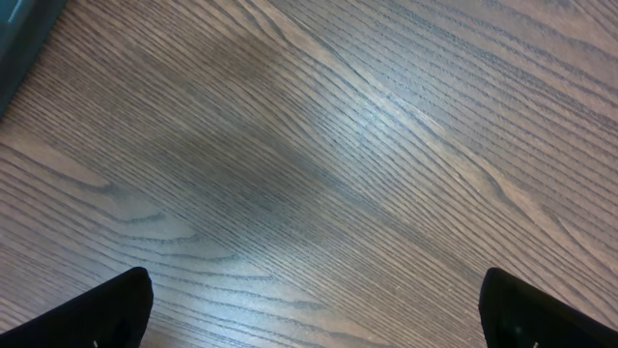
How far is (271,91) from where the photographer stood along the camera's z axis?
21.6cm

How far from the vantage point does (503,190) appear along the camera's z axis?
24.2cm

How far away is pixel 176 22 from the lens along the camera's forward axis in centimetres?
20.4

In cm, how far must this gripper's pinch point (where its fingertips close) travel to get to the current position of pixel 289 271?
15.5

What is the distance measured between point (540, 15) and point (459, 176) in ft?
0.41

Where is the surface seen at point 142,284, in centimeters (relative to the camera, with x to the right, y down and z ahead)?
(-4.5, 2.9, 8.3)

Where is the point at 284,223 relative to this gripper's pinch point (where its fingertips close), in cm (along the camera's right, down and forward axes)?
(-1.8, 0.2, 14.0)

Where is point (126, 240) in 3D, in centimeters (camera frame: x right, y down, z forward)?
(-13.6, 4.8, 23.0)

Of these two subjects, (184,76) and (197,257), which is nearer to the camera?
(184,76)

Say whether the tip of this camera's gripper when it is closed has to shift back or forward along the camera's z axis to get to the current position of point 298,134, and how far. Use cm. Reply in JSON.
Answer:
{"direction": "forward", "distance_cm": 12.8}

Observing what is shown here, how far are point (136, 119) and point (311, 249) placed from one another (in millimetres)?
156

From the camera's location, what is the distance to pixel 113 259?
0.763 feet

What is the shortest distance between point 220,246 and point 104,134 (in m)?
0.11

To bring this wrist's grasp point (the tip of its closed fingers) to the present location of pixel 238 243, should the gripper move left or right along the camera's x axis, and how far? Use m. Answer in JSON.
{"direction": "left", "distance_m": 0.053}

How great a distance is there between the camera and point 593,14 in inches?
8.64

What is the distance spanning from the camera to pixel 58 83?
0.21 m

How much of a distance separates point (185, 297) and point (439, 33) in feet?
0.88

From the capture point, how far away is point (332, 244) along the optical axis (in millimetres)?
241

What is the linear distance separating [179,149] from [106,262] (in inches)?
4.08

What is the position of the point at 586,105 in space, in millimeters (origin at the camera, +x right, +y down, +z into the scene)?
(207, -52, 232)

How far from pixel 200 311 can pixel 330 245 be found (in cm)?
11.6

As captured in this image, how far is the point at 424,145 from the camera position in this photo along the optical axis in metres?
0.23

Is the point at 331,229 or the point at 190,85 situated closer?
the point at 190,85

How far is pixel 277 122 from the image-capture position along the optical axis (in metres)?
0.22

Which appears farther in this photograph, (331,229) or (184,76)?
(331,229)
